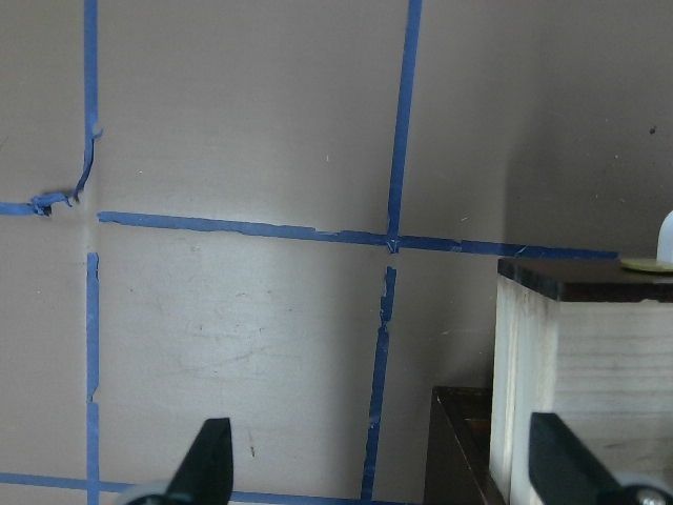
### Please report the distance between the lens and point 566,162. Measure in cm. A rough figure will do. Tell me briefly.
Point 566,162 sits 38 centimetres from the camera.

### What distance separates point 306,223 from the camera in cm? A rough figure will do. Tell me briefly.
The z-distance from the camera to point 306,223 is 39 centimetres.

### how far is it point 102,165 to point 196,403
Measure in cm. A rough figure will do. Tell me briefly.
Between point 102,165 and point 196,403, the distance is 21 centimetres.

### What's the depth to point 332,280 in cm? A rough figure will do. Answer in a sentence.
Seen from the camera, point 332,280 lies at a depth of 40 centimetres.

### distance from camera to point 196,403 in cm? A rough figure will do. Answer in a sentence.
The distance between the camera and point 196,403 comes out to 41 centimetres.

